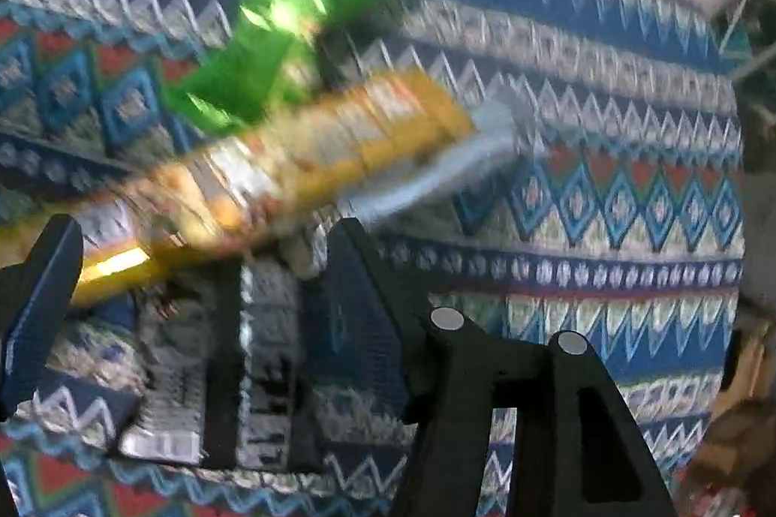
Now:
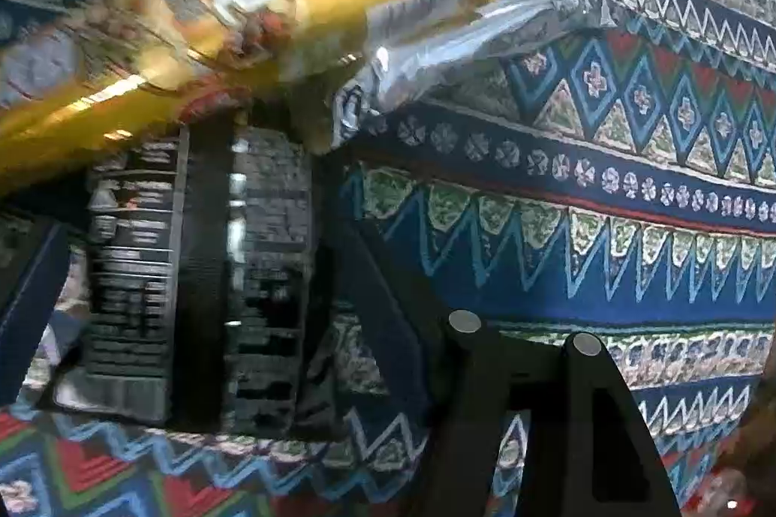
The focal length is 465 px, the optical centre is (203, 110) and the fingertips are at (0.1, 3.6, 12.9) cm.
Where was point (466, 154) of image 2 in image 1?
[417, 265]
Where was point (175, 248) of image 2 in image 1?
[204, 345]
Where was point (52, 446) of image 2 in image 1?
[109, 487]
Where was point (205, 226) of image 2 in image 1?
[223, 328]
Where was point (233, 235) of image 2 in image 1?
[243, 335]
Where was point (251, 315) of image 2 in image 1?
[256, 389]
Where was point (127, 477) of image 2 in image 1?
[166, 507]
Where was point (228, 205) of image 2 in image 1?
[239, 315]
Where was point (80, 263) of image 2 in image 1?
[131, 354]
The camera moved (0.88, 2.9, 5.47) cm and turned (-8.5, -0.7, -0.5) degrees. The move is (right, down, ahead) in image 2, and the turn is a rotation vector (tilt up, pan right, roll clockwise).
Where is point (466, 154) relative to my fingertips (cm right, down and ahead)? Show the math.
Match in image 1: (417, 265)
Lens distortion: noticeable, but triangulation still works here
With the camera's turn undone = (417, 265) rotated by (8.5, 0.7, 0.5) degrees = (415, 194)
Shift in x = 415 - 466 = -51 px
Pixels from centre = 415 - 203 = 212 px
Depth = (focal length · move right - pixels from centre · move ahead) / shift = (465 · 0.88 - 212 · 5.47) / (-51) = (409.2 - 1159.64) / (-51) = -750.44 / (-51) = 14.7 cm
Right of the camera ≈ 9.4 cm
Down from the camera ≈ 1.6 cm
Offset = (right, down, depth) - fingertips = (9.4, 1.6, 14.7) - (0.1, 3.6, 12.9) = (9.3, -2.0, 1.8) cm
Between the fingers? no
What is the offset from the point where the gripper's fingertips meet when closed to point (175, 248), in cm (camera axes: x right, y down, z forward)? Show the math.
Match in image 1: (204, 345)
Lens distortion: noticeable, but triangulation still works here
With the camera's turn undone = (204, 345) rotated by (8.5, 0.7, 0.5) degrees = (208, 264)
Shift in x = 208 - 175 = 33 px
Pixels from centre = 208 - 203 = 5 px
Depth = (focal length · move right - pixels from centre · move ahead) / shift = (465 · 0.88 - 5 · 5.47) / 33 = (409.2 - 27.35) / 33 = 381.85 / 33 = 11.6 cm
Right of the camera ≈ -0.7 cm
Down from the camera ≈ 3.6 cm
Offset = (right, down, depth) - fingertips = (-0.7, 3.6, 11.6) - (0.1, 3.6, 12.9) = (-0.8, 0.0, -1.3) cm
Between the fingers? yes
